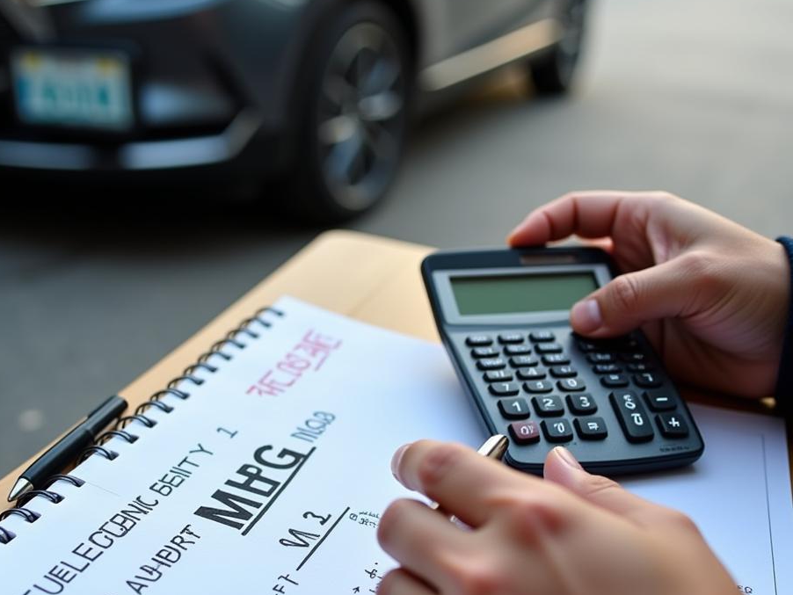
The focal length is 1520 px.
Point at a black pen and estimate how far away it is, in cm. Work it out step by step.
Location: (69, 447)
Edges: (8, 499), (123, 400)
Size in pixels = √((123 - 8)² + (499 - 400)²) = 152 px
Actual size ≈ 8.9 cm
Depth = focal length · actual size / size in pixels = 1520 · 8.9 / 152 = 89.0 cm
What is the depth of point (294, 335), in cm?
102.8
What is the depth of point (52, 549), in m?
0.799
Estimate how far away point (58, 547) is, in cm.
80.1
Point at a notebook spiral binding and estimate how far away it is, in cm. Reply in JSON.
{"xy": [99, 451], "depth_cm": 87.6}
